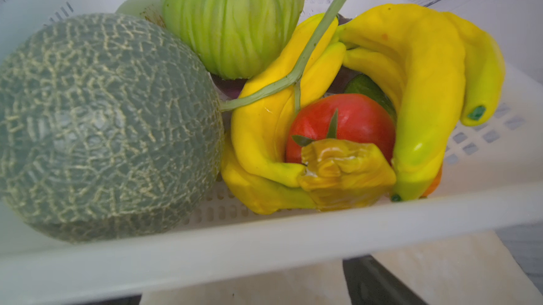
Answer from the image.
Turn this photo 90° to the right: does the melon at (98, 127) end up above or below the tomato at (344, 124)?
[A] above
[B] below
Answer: A
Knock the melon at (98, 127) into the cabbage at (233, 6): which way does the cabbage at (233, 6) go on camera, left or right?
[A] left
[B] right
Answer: B
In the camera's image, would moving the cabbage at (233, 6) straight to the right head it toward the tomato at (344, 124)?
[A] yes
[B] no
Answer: A
